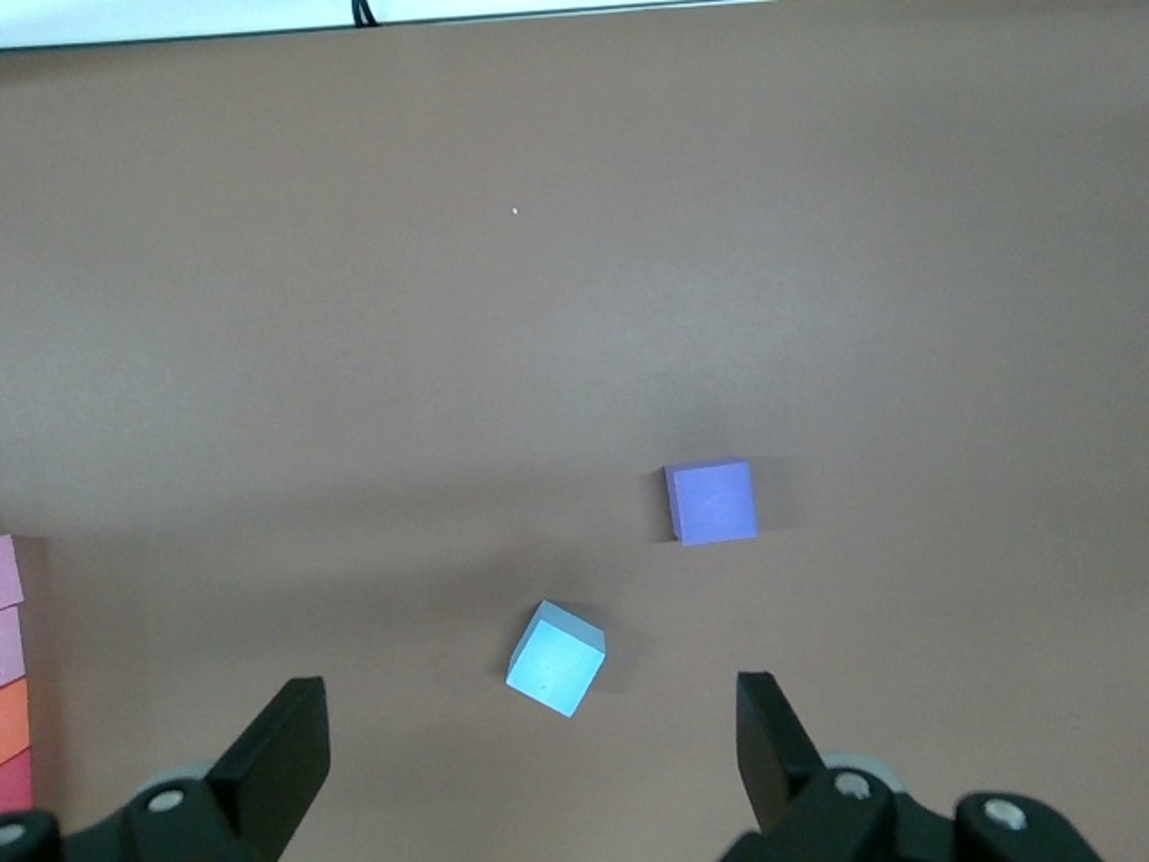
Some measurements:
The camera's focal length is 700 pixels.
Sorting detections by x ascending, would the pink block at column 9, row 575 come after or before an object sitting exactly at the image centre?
Before.
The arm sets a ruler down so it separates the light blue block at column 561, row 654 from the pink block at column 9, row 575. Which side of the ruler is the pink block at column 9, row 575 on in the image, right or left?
Left.
